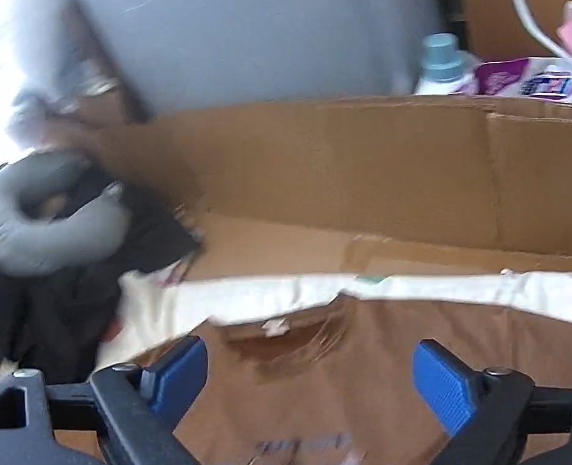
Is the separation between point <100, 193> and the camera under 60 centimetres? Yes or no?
no

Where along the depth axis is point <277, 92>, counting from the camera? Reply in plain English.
The depth at point <277, 92> is 59.1 centimetres.

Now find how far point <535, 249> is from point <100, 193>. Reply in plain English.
Point <100, 193> and point <535, 249> are 72.2 centimetres apart.

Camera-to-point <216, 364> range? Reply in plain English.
From the lens, point <216, 364> is about 57.4 centimetres away.

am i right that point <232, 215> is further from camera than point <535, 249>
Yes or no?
yes

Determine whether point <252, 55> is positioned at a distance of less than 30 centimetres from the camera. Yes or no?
no

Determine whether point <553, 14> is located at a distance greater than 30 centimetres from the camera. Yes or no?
yes

